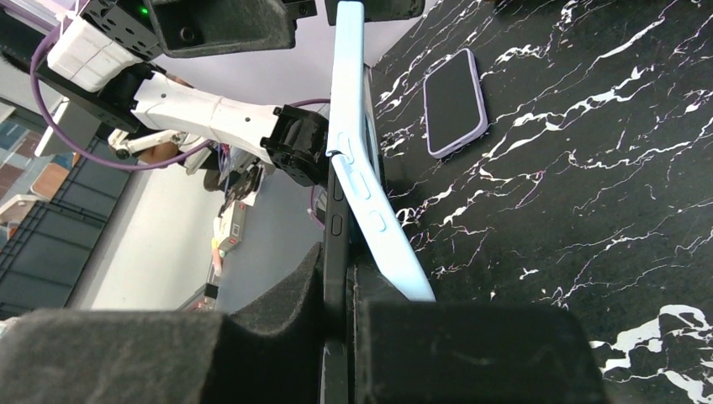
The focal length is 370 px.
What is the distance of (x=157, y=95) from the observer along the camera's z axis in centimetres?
47.0

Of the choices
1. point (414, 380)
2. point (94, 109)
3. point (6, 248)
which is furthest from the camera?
point (6, 248)

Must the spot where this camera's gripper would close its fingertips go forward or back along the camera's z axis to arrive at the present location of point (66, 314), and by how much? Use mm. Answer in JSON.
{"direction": "back", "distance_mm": 116}

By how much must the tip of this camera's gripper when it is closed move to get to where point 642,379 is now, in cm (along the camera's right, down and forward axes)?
(17.8, 8.5, 6.5)

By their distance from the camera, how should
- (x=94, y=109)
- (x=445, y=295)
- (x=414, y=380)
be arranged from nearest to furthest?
1. (x=414, y=380)
2. (x=445, y=295)
3. (x=94, y=109)

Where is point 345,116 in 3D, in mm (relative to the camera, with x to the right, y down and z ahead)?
(-4, -32, 133)

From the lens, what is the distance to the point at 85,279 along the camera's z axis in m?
1.948

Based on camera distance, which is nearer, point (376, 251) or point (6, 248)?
point (376, 251)

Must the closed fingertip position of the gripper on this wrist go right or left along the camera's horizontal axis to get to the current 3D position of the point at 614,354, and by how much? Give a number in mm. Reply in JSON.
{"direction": "right", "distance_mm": 172}

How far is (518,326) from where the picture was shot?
33 millimetres

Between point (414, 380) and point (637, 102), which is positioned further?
point (637, 102)

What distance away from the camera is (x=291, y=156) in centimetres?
44.5

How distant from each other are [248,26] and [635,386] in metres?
0.284

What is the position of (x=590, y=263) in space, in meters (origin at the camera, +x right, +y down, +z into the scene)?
(0.170, 0.042, 0.263)

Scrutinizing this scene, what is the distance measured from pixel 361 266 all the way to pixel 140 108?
47.4 centimetres

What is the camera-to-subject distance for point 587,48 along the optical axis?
344 millimetres

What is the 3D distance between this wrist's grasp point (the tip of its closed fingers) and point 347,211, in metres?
0.033

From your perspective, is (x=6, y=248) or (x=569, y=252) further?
(x=6, y=248)

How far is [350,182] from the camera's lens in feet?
0.391

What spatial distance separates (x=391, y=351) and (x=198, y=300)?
0.892m

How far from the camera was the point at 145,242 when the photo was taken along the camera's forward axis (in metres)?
2.094

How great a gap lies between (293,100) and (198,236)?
176.3 cm

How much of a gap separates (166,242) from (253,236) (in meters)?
1.654

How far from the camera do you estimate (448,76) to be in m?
0.473

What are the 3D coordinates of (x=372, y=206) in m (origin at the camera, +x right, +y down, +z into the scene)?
(0.005, 0.000, 0.114)

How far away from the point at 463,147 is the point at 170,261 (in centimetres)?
213.9

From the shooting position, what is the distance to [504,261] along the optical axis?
1.033 ft
